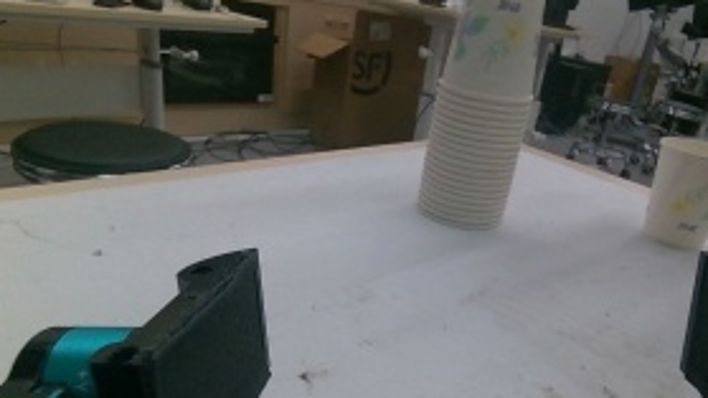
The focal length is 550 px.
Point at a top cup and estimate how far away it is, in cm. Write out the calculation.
Pixel: (498, 29)
Endpoints: (458, 27), (536, 38)
Apparent span = sqrt((536 - 458)^2 + (38 - 27)^2) = 79 px
Actual span: about 5.5 cm
Depth = focal length * actual span / apparent span = 550 * 5.5 / 79 = 38.3 cm
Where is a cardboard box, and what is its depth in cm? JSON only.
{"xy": [369, 67], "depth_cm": 260.3}
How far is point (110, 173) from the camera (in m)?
1.012
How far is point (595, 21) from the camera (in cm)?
395.4
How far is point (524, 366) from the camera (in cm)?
27.9
